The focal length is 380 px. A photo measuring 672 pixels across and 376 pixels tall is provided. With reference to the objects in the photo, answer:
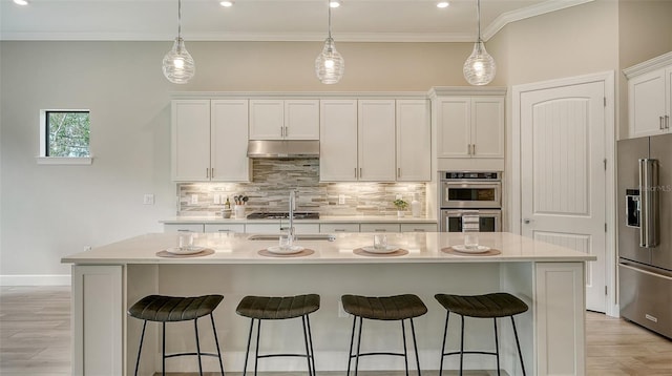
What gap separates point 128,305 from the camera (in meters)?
2.21

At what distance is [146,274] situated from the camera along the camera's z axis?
94.7 inches

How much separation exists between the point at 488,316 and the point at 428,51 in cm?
378

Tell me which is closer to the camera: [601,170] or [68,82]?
[601,170]

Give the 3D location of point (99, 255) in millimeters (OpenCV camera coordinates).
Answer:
(-1337, 382, 2146)

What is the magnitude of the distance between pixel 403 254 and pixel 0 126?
5.45 m

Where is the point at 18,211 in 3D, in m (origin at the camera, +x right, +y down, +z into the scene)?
(-4.02, 0.30, 4.81)

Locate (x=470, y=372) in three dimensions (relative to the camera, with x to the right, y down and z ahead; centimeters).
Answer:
(92, 126, 259)

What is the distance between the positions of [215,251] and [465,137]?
3138mm

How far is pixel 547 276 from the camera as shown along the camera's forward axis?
2.18 meters

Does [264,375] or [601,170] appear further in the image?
[601,170]

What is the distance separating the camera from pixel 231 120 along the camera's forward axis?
178 inches

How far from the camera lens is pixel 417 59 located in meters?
4.91

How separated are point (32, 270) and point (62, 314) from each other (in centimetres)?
156

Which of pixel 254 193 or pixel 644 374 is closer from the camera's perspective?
pixel 644 374

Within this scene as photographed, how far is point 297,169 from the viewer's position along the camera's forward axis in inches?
193

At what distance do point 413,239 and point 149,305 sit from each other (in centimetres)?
173

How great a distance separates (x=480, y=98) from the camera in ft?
14.1

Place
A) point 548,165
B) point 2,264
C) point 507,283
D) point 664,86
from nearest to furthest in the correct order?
point 507,283 → point 664,86 → point 548,165 → point 2,264

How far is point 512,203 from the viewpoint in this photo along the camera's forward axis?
166 inches

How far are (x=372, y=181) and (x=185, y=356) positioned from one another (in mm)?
2770

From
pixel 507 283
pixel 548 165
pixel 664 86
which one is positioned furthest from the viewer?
pixel 548 165

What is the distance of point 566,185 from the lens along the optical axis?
3900 millimetres
